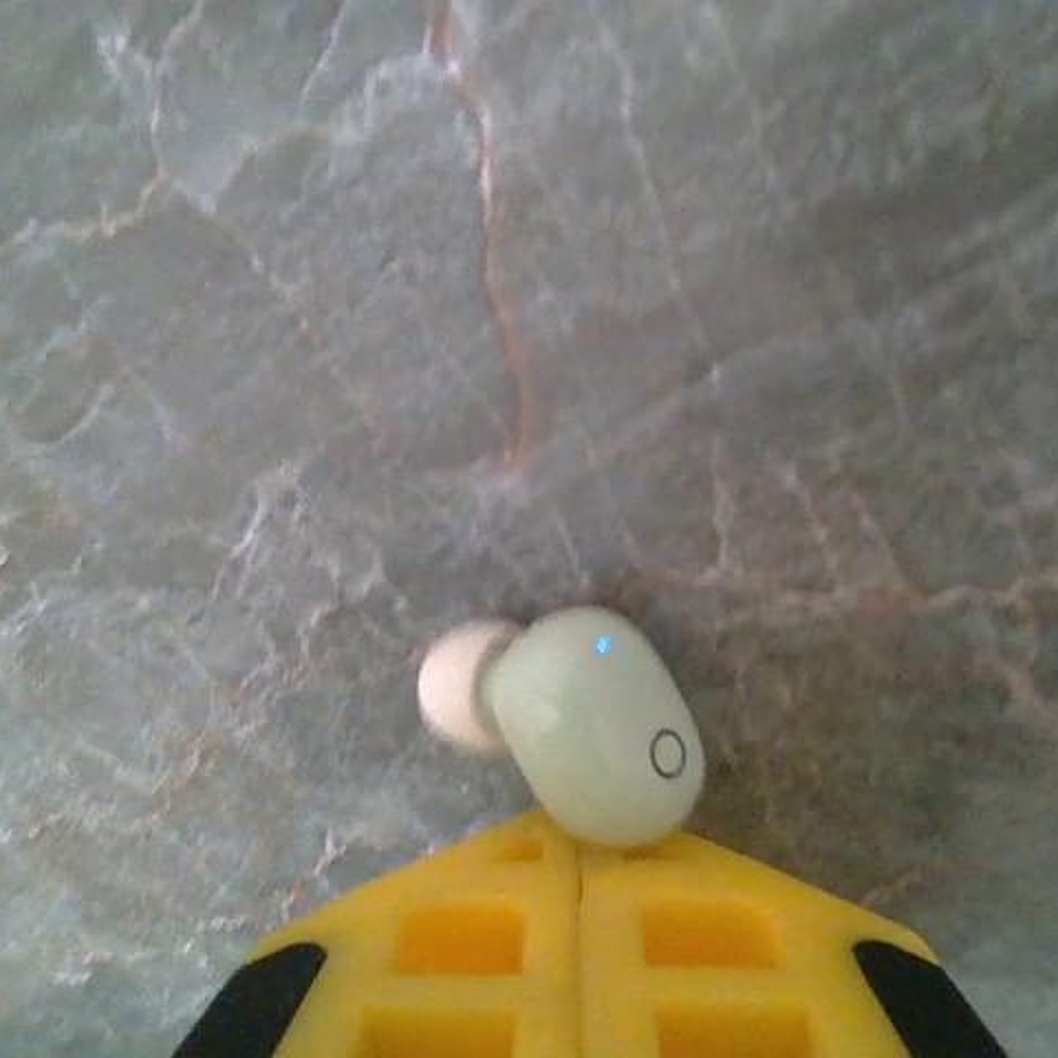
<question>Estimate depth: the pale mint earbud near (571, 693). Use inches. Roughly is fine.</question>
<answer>3 inches</answer>
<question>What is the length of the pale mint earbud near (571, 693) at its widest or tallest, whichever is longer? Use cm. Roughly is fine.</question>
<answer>3 centimetres</answer>
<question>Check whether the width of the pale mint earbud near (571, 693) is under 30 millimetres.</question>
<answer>yes</answer>
